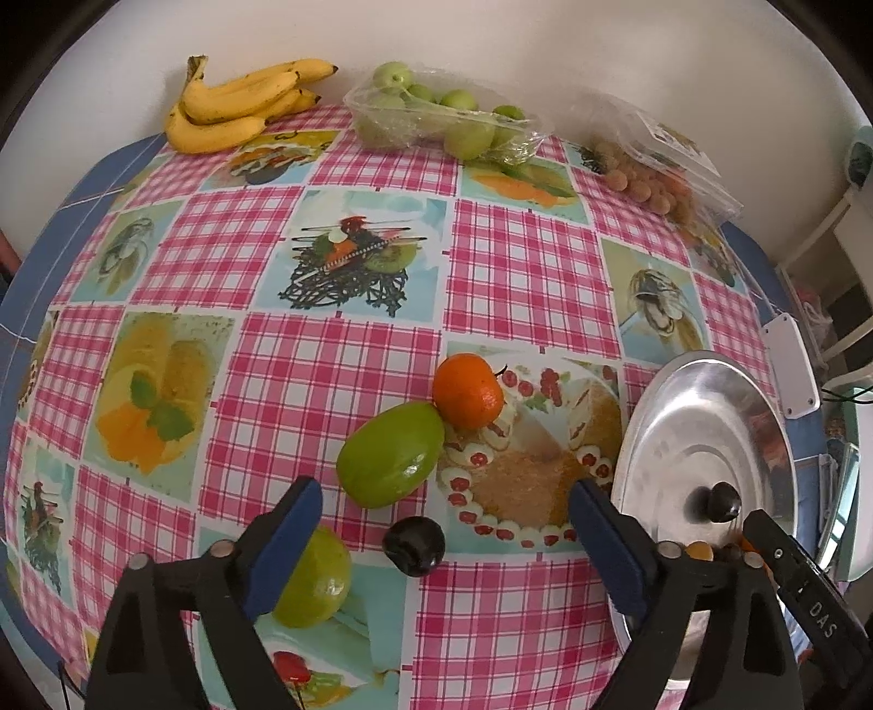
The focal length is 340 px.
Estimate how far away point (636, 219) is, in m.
0.267
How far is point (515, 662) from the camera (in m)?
0.128
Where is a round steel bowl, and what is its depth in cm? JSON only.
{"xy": [701, 427], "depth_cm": 19.2}
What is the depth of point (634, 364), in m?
0.203
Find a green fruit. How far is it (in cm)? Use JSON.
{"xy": [389, 457], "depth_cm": 13.1}
